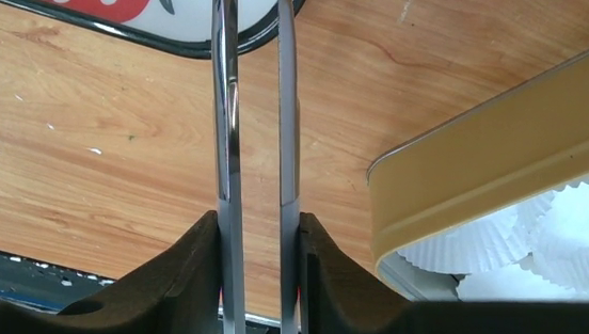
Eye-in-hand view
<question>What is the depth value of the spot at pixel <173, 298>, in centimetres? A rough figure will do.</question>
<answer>Roughly 8 cm.</answer>
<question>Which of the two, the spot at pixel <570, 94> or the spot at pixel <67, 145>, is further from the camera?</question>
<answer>The spot at pixel <67, 145>.</answer>
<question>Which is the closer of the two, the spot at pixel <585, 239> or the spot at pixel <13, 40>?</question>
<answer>The spot at pixel <13, 40>.</answer>
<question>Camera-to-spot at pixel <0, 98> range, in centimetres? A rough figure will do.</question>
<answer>Roughly 23 cm.</answer>
